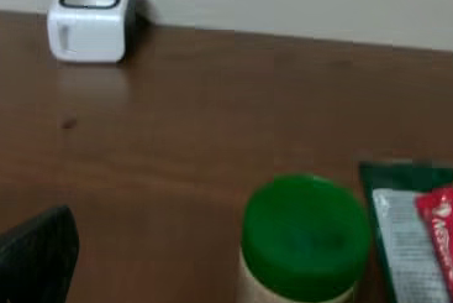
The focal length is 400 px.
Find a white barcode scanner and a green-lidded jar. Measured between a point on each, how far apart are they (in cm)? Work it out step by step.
White barcode scanner: at (91, 15), depth ≈ 46.7 cm
Green-lidded jar: at (309, 230), depth ≈ 20.2 cm
Gap across the image ≈ 27.8 cm
Depth gap = 46.7 − 20.2 = 26.5 cm
Straight-line distance = √(gap across the image² + depth gap²) = √(27.8² + 26.5²) = 38.4 cm
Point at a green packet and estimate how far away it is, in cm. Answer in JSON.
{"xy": [404, 205], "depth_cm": 32.2}
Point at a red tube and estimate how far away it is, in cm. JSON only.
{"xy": [449, 250], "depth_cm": 27.3}
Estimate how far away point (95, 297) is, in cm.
24.7
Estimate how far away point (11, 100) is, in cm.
41.5
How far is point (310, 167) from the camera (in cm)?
36.7
